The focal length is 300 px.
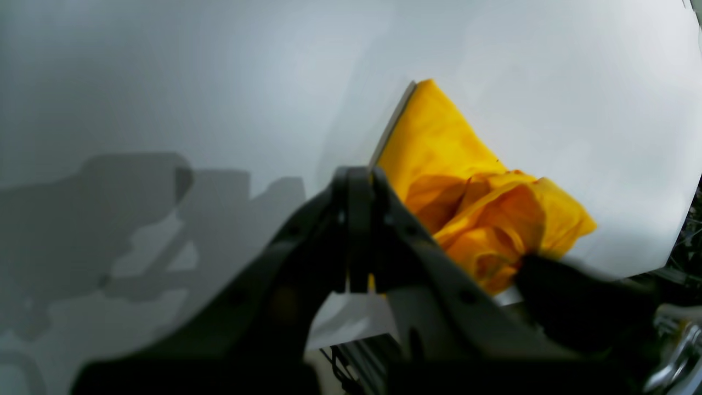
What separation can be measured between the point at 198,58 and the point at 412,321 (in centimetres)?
18.5

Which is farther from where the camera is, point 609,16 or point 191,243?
point 609,16

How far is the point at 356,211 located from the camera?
9.9 cm

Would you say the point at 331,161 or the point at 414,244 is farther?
the point at 331,161

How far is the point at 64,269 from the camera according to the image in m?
0.175

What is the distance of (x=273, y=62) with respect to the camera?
19.7 centimetres

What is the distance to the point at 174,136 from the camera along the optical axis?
0.181 meters

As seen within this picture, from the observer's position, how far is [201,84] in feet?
0.590

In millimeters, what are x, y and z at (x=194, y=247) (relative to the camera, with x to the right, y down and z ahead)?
(-114, 33, 208)

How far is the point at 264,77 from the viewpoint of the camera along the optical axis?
0.197 m

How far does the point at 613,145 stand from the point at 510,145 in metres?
0.284

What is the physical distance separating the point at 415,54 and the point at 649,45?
0.473 metres

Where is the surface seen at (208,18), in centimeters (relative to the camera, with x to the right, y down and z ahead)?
(-8.6, -10.6, 17.2)

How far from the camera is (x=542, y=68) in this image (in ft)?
1.108

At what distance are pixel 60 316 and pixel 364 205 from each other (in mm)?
214

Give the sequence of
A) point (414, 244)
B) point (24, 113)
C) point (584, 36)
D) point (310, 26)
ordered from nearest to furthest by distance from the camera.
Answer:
point (414, 244) → point (24, 113) → point (310, 26) → point (584, 36)

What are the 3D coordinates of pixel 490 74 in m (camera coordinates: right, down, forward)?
(0.134, -0.127, 0.300)

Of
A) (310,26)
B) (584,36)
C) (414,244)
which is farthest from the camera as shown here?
(584,36)

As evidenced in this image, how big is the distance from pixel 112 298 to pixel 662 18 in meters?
0.766

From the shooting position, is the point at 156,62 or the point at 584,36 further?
the point at 584,36

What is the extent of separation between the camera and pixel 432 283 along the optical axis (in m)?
0.068

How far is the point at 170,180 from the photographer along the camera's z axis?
0.188 m

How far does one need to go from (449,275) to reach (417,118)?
0.201 metres
